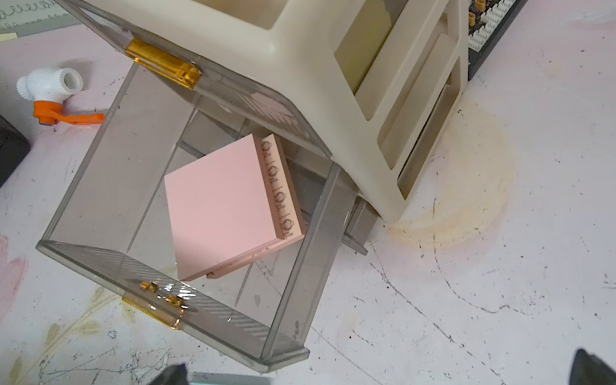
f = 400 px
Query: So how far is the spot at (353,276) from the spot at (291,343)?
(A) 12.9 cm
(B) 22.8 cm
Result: A
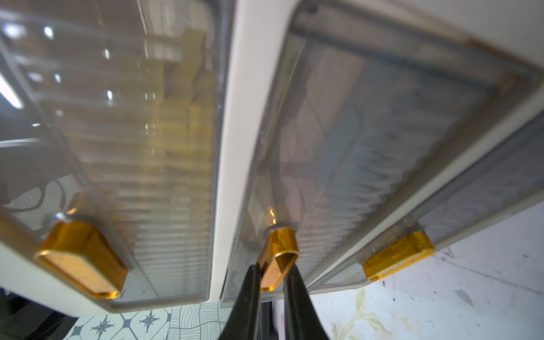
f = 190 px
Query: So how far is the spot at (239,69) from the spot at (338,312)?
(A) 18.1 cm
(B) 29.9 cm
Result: B
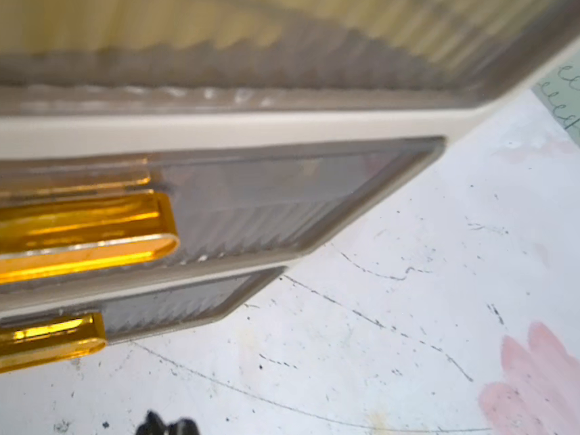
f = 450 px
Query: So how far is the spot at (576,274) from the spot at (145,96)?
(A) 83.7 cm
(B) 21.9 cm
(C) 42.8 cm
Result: C
